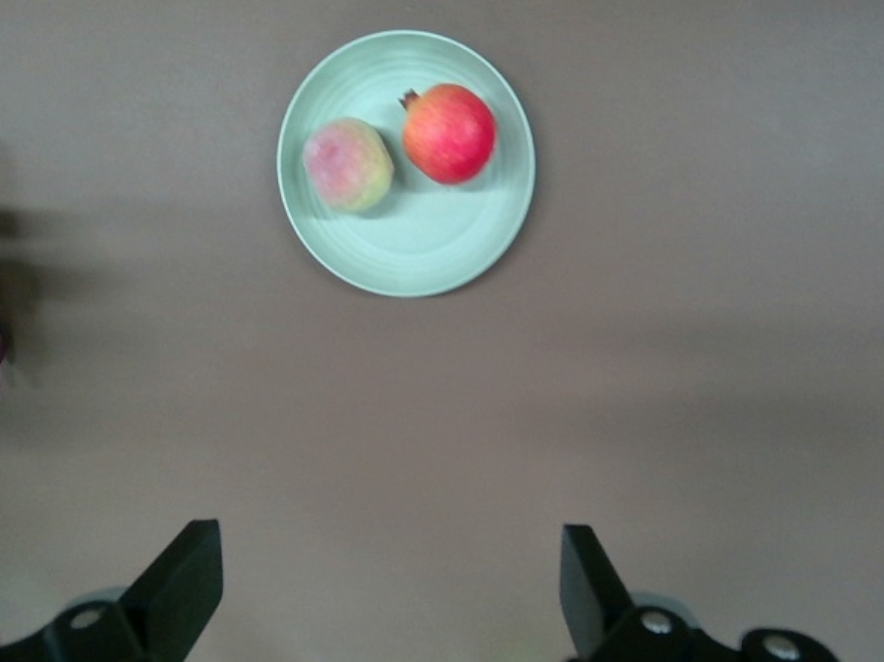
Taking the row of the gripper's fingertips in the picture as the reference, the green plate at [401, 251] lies above it.
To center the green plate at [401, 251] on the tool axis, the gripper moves 1.6 centimeters to the left and 8.5 centimeters up.
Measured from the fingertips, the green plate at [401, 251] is 40.0 centimeters away.
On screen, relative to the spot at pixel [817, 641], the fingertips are higher.
